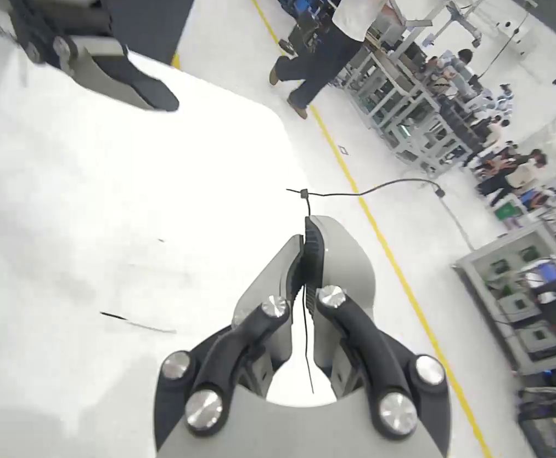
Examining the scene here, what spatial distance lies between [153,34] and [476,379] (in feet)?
10.677

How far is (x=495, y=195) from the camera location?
5.004 m

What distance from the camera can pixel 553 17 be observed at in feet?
12.943

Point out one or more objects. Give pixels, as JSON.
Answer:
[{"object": "small node", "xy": [304, 193]}]

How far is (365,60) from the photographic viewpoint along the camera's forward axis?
3597mm

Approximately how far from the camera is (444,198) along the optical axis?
3905 mm

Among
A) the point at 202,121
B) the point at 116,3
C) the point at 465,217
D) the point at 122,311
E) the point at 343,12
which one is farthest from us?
the point at 465,217

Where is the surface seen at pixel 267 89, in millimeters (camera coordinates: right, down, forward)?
(-79, -1380, 2594)

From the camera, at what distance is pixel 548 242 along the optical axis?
6.629 ft

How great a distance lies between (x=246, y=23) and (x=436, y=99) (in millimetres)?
2640

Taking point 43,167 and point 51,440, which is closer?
point 51,440

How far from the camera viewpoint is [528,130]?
15.096 ft

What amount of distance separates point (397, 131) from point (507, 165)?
2985 mm

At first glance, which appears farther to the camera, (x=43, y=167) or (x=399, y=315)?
(x=399, y=315)

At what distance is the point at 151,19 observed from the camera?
1.469 meters

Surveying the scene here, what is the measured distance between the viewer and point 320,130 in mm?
2771

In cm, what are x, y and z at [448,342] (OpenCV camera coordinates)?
(134.7, 88.8, 191.7)

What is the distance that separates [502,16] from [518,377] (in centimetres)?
612.5
